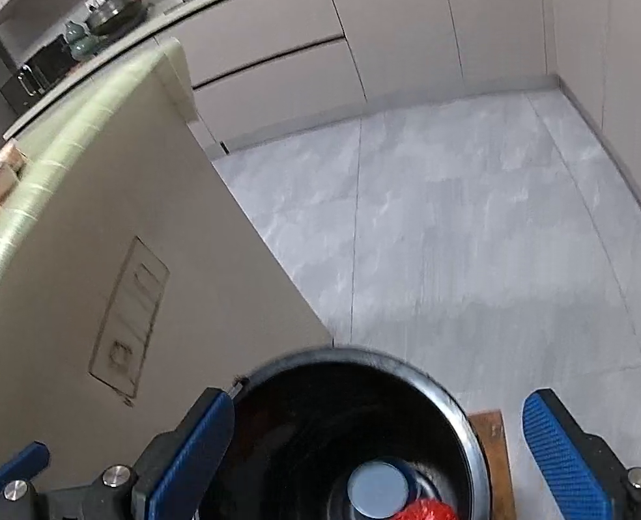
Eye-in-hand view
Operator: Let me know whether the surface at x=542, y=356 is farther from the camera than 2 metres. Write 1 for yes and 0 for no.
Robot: 0
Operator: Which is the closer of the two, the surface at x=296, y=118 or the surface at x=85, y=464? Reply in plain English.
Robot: The surface at x=85, y=464 is the nearer one.
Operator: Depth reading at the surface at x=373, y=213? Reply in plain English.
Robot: Depth: 1.35 metres.
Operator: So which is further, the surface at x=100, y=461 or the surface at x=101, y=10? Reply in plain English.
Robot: That's the surface at x=101, y=10.
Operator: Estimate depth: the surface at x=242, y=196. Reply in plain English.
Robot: Roughly 1.71 metres from the viewpoint.
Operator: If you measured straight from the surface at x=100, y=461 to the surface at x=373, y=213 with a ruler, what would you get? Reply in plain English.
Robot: Around 1.16 metres.
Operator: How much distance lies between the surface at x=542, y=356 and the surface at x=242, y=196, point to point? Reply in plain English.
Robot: ~1.33 metres
